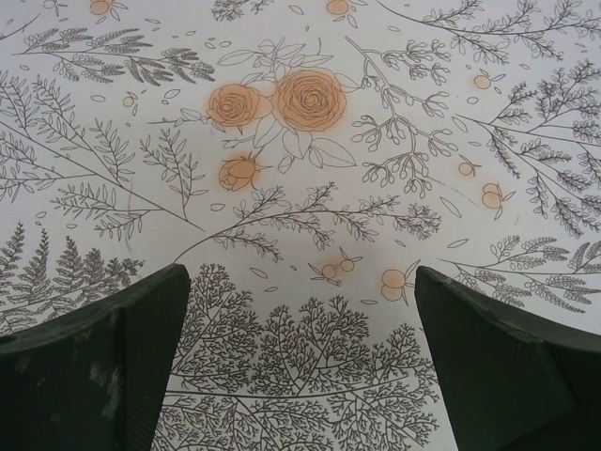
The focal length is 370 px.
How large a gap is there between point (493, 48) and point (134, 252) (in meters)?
0.225

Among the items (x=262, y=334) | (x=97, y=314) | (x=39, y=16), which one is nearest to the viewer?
(x=97, y=314)

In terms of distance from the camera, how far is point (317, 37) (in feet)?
0.690

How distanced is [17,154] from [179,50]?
0.102m

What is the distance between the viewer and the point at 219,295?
6.75 inches

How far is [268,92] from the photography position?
0.657 ft

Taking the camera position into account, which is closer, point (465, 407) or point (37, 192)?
point (465, 407)

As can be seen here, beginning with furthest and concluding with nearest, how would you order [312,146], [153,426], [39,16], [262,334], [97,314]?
[39,16], [312,146], [262,334], [153,426], [97,314]

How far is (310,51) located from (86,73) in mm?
125

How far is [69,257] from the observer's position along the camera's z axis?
175 millimetres

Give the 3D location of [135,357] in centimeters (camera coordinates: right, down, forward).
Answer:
(-4.4, 3.6, 10.0)

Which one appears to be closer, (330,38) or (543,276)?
(543,276)

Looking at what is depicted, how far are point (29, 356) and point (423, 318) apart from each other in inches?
4.76

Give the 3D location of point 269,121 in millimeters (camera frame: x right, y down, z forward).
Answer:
(-15, -56, 195)

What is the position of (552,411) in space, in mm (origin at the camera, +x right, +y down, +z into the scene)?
(49, 35, 70)

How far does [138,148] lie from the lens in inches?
7.50

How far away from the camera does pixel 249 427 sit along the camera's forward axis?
157 mm

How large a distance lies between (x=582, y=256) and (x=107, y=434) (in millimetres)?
209

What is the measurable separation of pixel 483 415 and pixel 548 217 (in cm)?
12.9

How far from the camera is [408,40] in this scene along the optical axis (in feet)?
0.690

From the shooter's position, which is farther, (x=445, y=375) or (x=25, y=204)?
(x=25, y=204)

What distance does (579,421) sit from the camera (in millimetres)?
64

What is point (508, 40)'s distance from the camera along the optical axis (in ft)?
0.692
